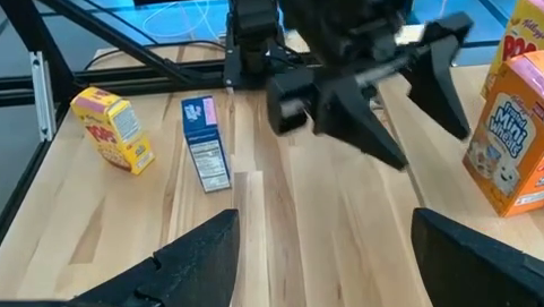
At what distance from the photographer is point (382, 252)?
0.46 meters

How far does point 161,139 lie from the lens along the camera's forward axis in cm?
63.8

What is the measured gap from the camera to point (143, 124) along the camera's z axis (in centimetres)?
67.0

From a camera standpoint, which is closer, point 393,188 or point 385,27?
point 385,27

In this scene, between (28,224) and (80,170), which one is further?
(80,170)

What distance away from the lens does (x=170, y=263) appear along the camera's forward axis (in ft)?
0.24

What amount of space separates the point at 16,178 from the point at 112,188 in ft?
0.61

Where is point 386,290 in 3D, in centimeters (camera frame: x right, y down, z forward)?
(13.7, 16.4, 42.6)

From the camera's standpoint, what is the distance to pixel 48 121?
26.15 inches

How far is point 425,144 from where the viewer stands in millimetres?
384

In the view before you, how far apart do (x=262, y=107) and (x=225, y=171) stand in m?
0.20

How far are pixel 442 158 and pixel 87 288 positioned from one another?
445 millimetres

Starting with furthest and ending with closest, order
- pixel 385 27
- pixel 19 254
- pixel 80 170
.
pixel 80 170, pixel 19 254, pixel 385 27

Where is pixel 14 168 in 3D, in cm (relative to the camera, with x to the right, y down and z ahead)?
(-43.4, 2.5, 64.1)

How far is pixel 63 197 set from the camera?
56.4cm

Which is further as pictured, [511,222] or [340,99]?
[511,222]

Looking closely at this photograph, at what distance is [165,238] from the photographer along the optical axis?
0.50 meters

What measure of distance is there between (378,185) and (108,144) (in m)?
0.41

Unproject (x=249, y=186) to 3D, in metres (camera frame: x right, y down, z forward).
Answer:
(-0.033, 0.049, 0.553)

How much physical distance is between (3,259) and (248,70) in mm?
479

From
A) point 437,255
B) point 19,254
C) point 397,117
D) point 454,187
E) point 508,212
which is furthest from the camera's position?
point 19,254

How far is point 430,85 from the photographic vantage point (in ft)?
0.93

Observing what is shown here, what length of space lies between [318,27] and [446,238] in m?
0.25
